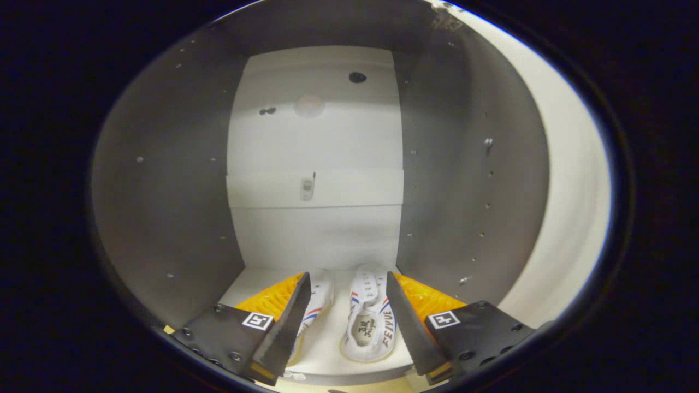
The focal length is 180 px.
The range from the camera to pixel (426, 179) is 24.5 cm.
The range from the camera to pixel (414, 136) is 26.9 cm.
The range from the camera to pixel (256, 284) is 27.6 cm.
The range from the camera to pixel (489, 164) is 12.2 cm.
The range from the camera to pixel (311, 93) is 28.5 cm.
